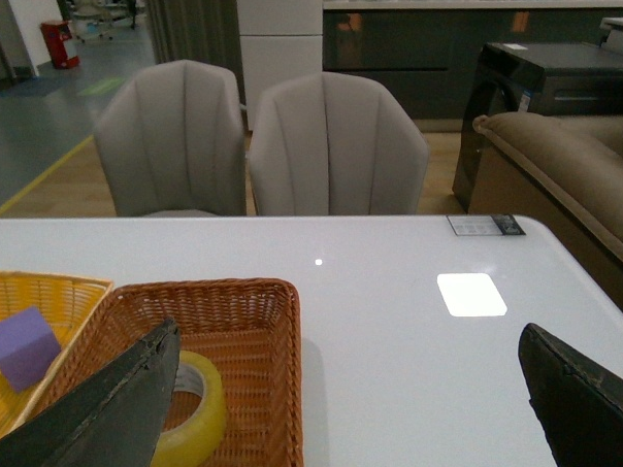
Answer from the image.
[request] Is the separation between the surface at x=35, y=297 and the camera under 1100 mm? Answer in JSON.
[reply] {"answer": true}
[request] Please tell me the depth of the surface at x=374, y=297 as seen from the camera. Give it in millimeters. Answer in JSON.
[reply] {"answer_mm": 622}
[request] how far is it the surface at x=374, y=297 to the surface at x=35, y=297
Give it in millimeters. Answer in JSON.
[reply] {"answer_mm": 471}
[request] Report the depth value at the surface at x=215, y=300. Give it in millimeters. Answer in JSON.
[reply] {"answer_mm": 511}
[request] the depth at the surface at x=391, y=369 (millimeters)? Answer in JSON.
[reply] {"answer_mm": 505}
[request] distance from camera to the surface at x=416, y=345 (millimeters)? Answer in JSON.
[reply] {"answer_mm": 541}
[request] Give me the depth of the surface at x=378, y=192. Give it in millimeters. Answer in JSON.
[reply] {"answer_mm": 1061}
